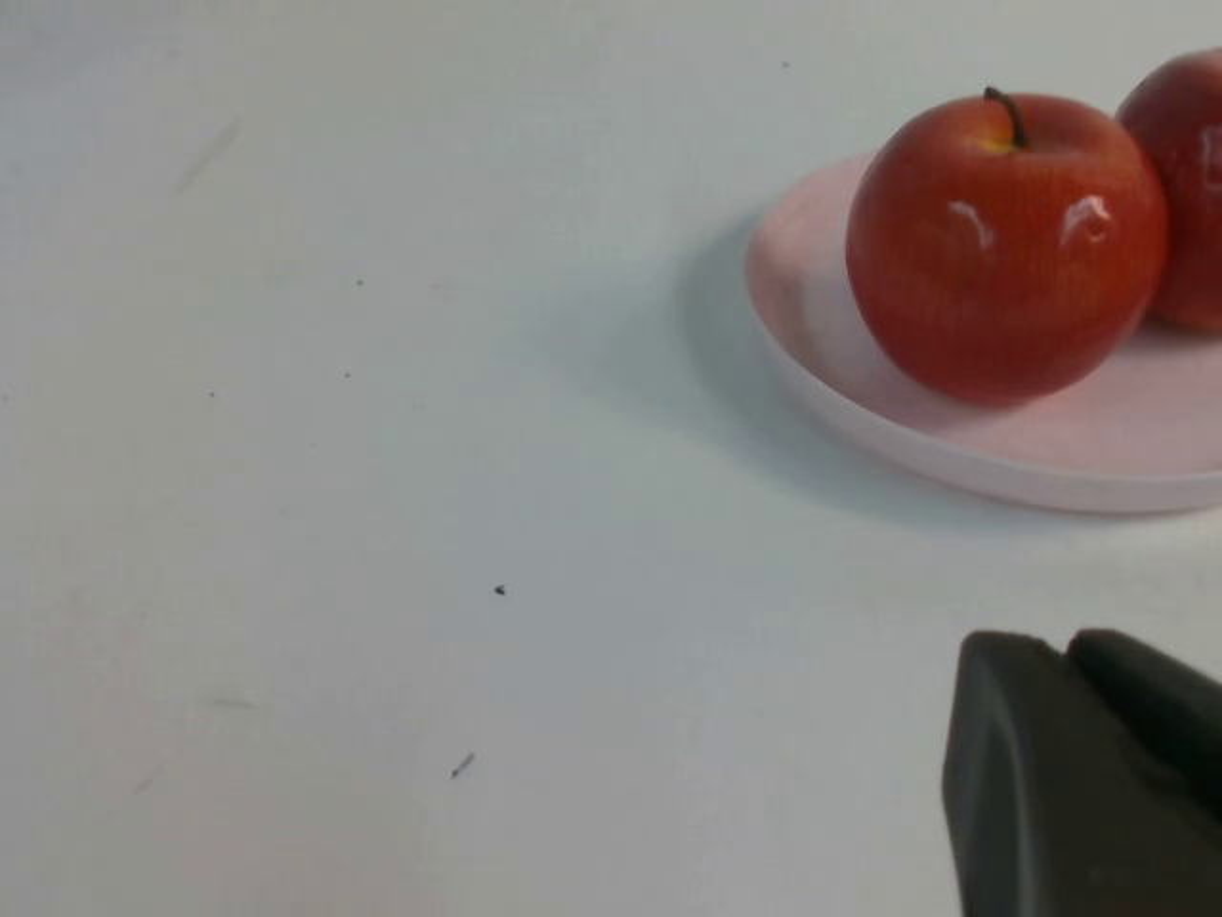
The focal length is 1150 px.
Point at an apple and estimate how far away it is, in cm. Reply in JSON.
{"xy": [1007, 237], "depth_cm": 28.2}
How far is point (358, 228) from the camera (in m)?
0.419
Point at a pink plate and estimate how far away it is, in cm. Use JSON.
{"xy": [1127, 440], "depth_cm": 31.9}
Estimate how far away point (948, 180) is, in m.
0.290
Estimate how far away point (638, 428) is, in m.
0.331
